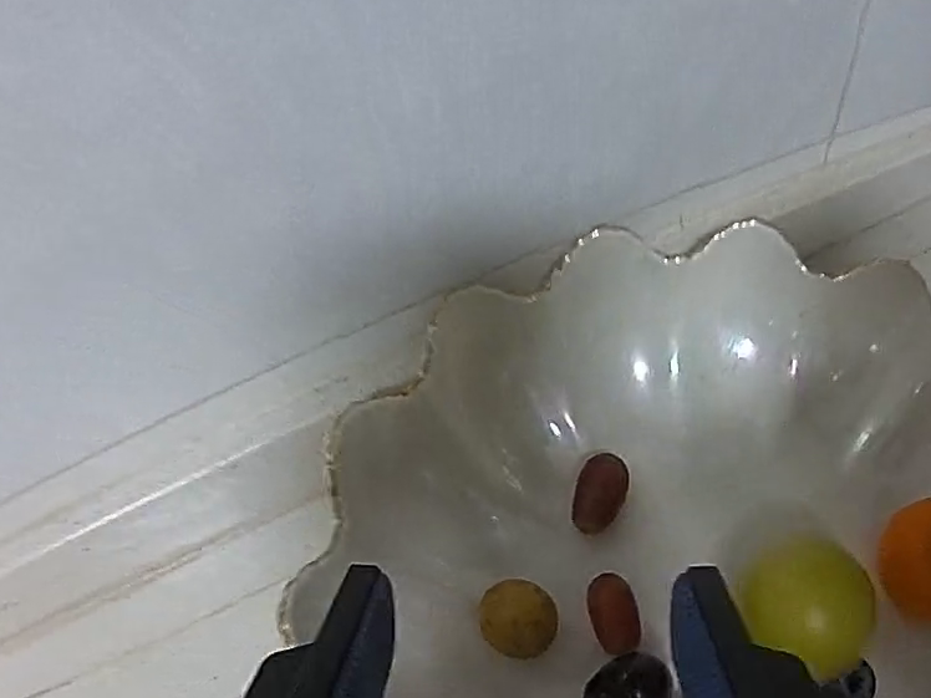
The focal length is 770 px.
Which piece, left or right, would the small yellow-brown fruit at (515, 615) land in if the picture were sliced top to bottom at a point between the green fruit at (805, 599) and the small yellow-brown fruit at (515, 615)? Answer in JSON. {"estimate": "left"}
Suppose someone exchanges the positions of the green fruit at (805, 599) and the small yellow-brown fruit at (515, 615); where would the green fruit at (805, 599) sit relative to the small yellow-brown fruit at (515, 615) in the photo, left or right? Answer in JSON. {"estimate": "left"}
